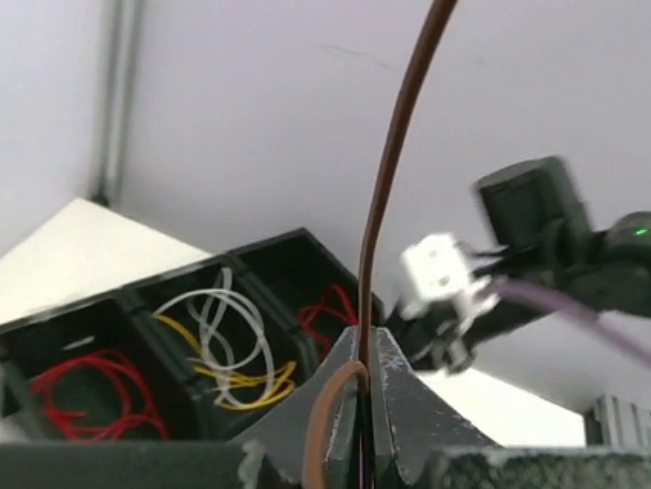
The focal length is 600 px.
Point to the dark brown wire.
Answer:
[391,155]

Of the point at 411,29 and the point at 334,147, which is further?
the point at 334,147

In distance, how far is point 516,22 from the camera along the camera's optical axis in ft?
1.869

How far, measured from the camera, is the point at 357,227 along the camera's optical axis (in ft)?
2.448

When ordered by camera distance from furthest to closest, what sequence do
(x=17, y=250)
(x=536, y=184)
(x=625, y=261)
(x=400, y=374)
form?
(x=17, y=250)
(x=536, y=184)
(x=625, y=261)
(x=400, y=374)

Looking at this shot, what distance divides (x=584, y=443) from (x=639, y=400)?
13.5 cm

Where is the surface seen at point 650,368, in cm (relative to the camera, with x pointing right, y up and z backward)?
(42.3, -16.1, -74.3)

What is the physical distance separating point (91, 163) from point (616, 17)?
60.6 cm

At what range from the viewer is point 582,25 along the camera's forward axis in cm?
55.3

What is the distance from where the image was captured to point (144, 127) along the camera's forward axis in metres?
0.750

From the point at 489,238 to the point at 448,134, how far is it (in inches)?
5.48

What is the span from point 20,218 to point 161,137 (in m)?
0.185

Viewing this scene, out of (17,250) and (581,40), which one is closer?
(581,40)

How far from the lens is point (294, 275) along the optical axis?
743 mm

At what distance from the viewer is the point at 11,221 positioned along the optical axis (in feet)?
2.125

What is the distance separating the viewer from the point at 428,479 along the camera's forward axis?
0.034 meters

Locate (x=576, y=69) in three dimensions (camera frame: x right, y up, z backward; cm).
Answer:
(24.6, 17.1, -57.6)

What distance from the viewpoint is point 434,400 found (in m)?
0.094
